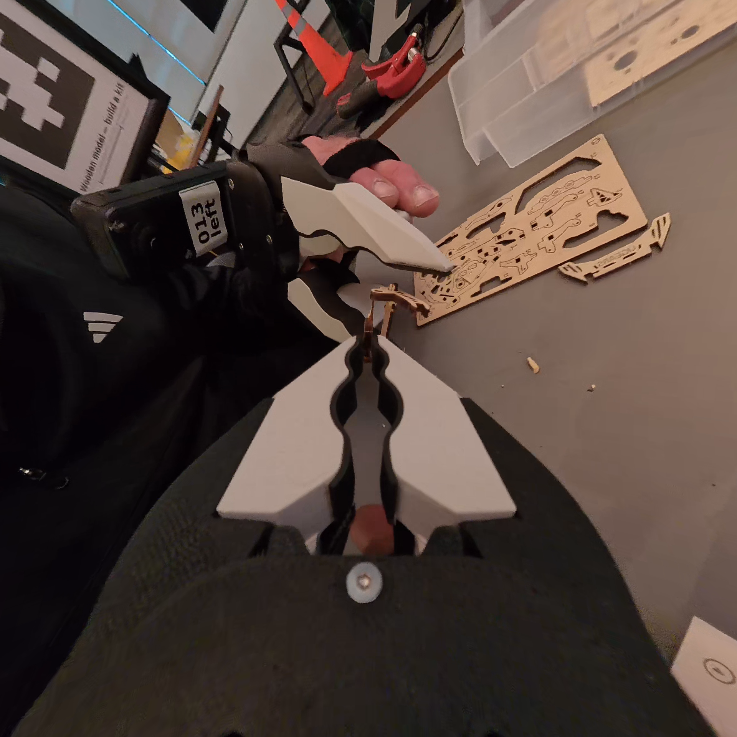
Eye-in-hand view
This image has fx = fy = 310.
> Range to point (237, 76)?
Roughly 376.7 centimeters
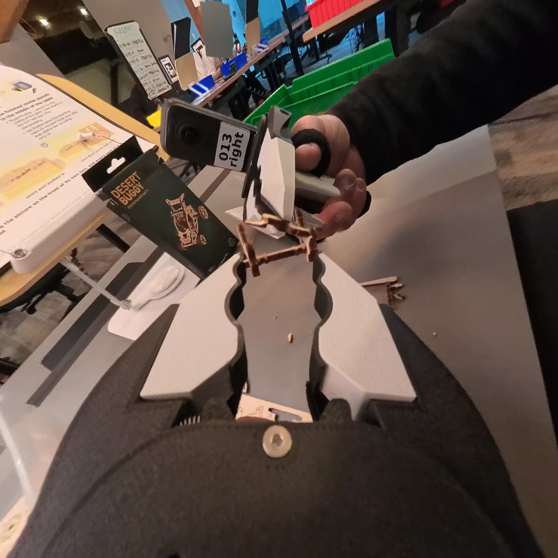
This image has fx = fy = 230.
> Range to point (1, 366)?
Roughly 135.8 centimeters
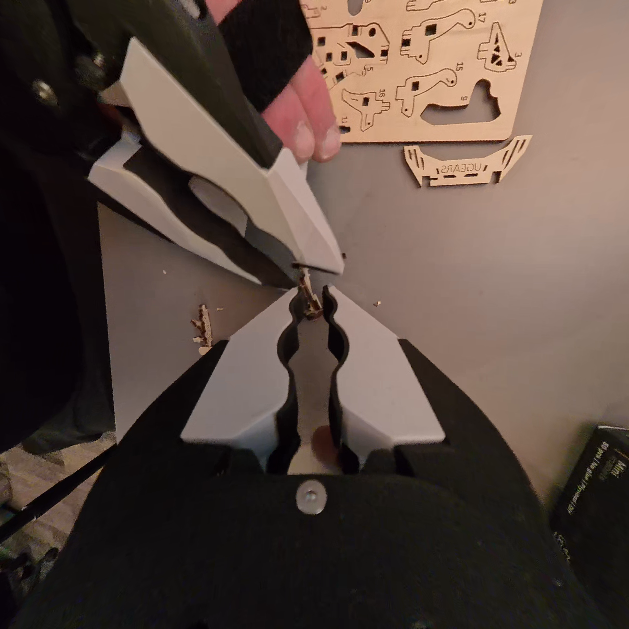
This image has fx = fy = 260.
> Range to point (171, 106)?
Roughly 7.2 centimeters
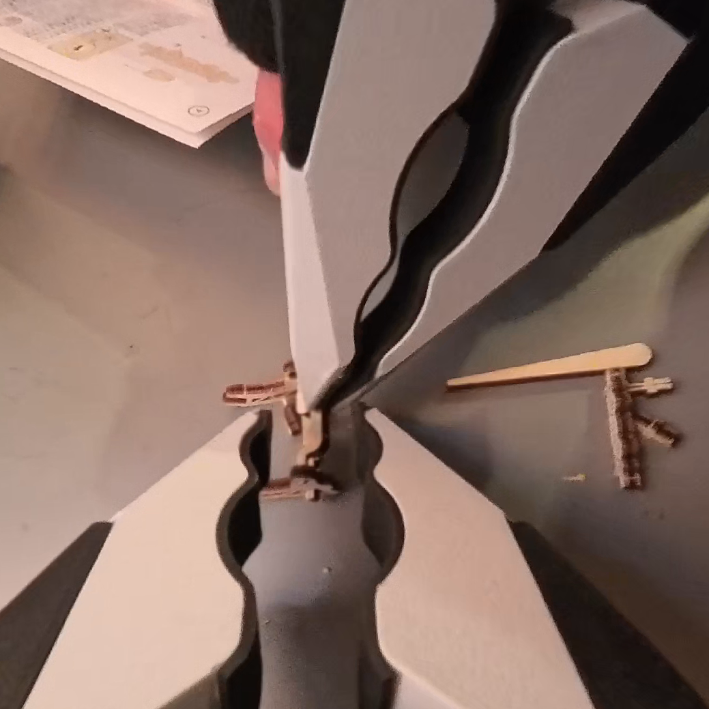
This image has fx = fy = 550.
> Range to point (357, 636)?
Roughly 13.7 centimeters
